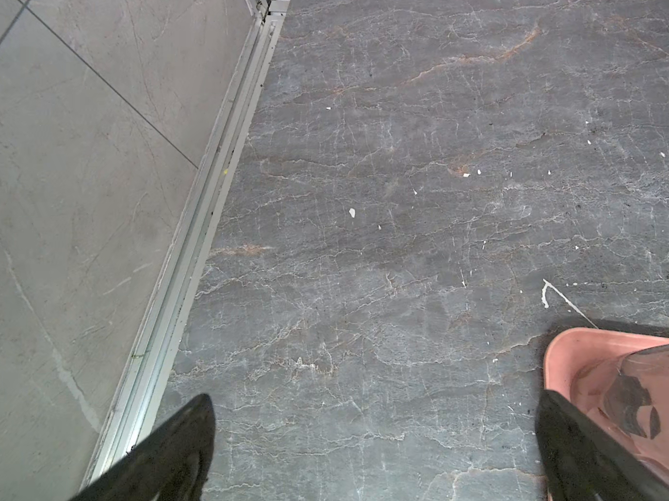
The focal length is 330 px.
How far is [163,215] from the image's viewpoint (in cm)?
42.5

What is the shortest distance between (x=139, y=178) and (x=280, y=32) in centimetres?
25.8

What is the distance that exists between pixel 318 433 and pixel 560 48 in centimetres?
48.2

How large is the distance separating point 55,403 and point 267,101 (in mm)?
360

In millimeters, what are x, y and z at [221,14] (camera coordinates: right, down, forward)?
(-154, -310, 464)

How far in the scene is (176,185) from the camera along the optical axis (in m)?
0.44

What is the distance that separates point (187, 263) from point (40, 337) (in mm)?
134

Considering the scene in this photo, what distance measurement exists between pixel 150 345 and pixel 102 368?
4.4cm

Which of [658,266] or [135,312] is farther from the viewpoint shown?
[135,312]

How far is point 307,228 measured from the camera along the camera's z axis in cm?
35.8

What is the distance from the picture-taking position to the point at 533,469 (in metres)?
0.26

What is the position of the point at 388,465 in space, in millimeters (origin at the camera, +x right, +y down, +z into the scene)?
(48, 168, 281)

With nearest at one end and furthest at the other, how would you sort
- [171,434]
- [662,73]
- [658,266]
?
[171,434] < [658,266] < [662,73]

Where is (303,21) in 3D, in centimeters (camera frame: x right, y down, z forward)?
(-4.1, -30.0, 44.9)

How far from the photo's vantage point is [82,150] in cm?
32.2

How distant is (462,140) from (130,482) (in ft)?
1.21

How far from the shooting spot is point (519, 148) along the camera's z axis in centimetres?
33.1

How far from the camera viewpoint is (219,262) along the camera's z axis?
369 mm

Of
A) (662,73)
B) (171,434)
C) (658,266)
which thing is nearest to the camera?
(171,434)

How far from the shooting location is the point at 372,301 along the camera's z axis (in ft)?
1.05

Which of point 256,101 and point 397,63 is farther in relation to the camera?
point 256,101

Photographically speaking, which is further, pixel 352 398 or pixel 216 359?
pixel 216 359

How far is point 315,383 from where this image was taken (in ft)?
1.02
